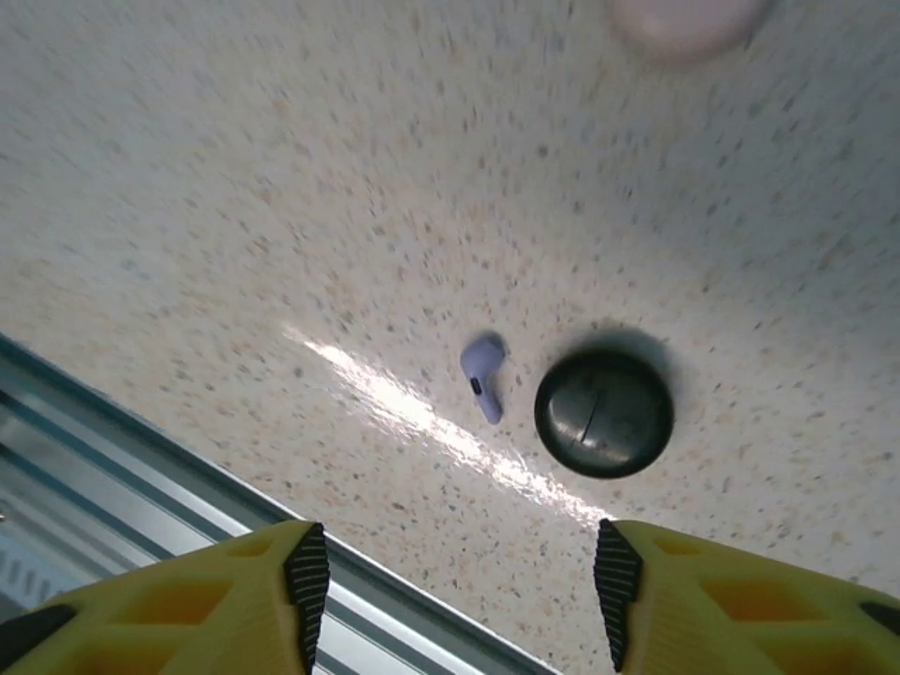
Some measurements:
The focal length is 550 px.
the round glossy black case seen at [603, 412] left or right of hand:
right
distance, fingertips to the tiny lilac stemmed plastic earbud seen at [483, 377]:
4.8 inches
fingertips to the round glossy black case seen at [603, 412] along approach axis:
3.7 inches
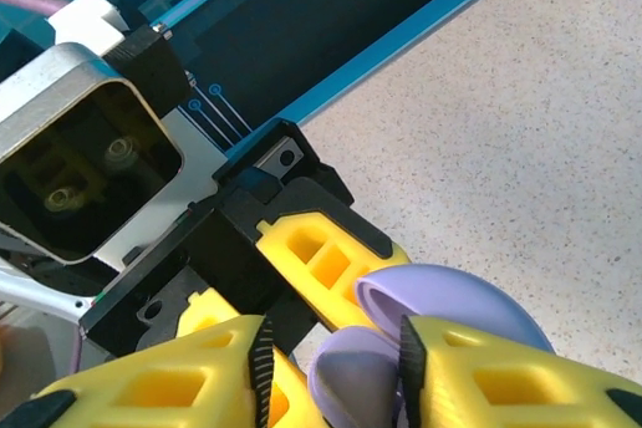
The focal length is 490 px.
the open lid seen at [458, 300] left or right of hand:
right
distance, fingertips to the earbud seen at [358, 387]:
0.5 inches
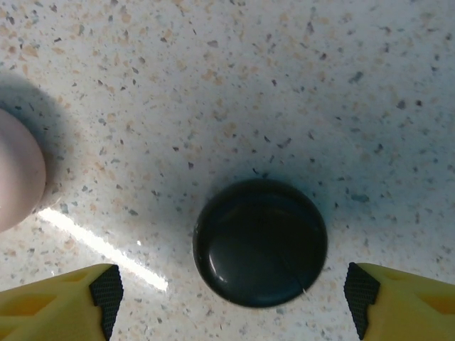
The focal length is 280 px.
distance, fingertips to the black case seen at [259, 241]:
0.6 inches
